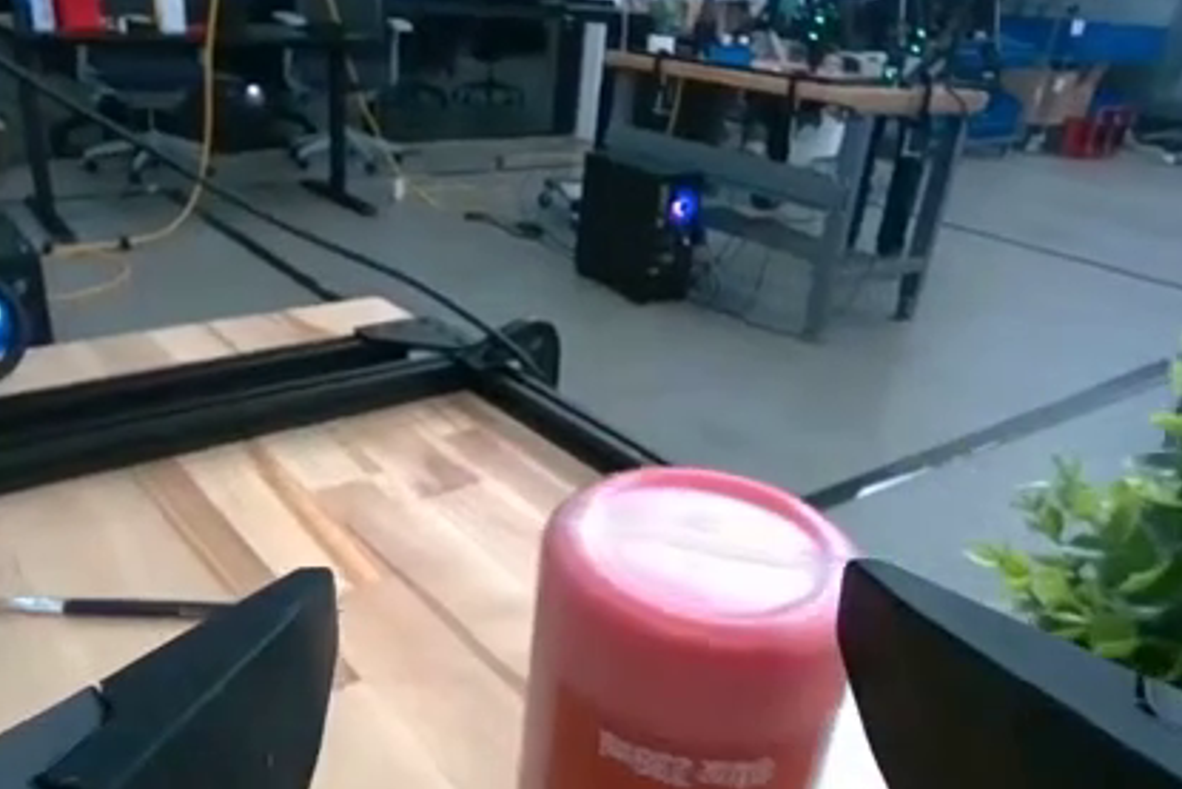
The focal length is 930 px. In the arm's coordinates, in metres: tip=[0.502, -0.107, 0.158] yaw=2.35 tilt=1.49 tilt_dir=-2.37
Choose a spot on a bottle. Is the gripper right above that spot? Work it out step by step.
Bottle: at (676, 722)
Where the gripper would land: below the image
Offset right in the image ≈ 0.011 m
Offset up in the image ≈ 0.006 m
Image right, in the arm's axes = (cos(yaw), sin(yaw)) = (cos(2.35), sin(2.35)) = (-0.703, 0.711)
Image up, in the arm's axes = (-sin(yaw), cos(yaw)) = (-0.711, -0.703)
Move = offset right × image right + offset up × image up = 0.011 × (-0.703, 0.711) + 0.006 × (-0.711, -0.703) = (-0.012, 0.004) m
Goal = tip + move = (0.502, -0.107) + (-0.012, 0.004) = (0.490, -0.103) m
Distance to move = √((-0.012)² + 0.004²) = 0.013 m
Lined up (within 0.02 m)? 0.013 < 0.02, so yes
